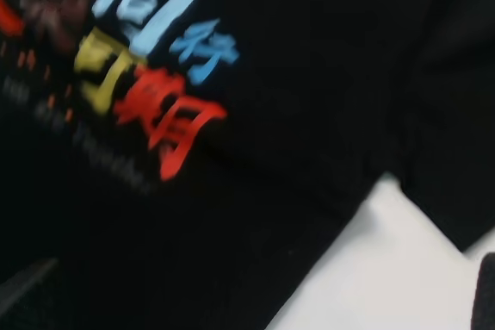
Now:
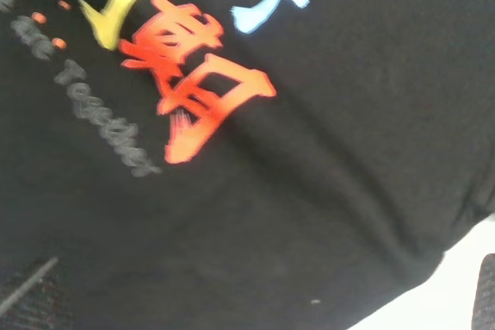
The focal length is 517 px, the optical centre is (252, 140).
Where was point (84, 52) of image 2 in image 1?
[90, 117]
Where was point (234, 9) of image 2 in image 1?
[189, 69]
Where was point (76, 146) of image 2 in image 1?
[93, 183]
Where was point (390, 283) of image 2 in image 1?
[334, 228]
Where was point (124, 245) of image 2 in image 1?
[139, 247]
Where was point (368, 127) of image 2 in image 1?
[294, 126]
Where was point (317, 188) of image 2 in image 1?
[269, 174]
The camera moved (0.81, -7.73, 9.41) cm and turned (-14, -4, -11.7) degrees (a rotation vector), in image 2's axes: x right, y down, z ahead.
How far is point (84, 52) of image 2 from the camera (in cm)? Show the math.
Same point in image 1: (90, 117)
Lens distortion: small
With the camera's turn undone = (90, 117) rotated by (14, 4, 11.7) degrees = (143, -41)
Parallax in y = -41 - 52 = -93 px
Pixels from centre = -41 - 140 = -181 px
Depth = (focal length · move down - pixels from centre · move ahead) / parallax = (517 · (-7.73) - (-181) · 9.41) / (-93) = (-3996.41 - (-1703.21)) / (-93) = -2293.2 / (-93) = 24.7 cm
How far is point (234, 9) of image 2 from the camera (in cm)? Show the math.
Same point in image 1: (189, 69)
Lens distortion: small
With the camera's turn undone = (189, 69) rotated by (14, 4, 11.7) degrees = (252, -74)
Parallax in y = -74 - 9 = -83 px
Pixels from centre = -74 - 140 = -214 px
Depth = (focal length · move down - pixels from centre · move ahead) / parallax = (517 · (-7.73) - (-214) · 9.41) / (-83) = (-3996.41 - (-2013.74)) / (-83) = -1982.67 / (-83) = 23.9 cm
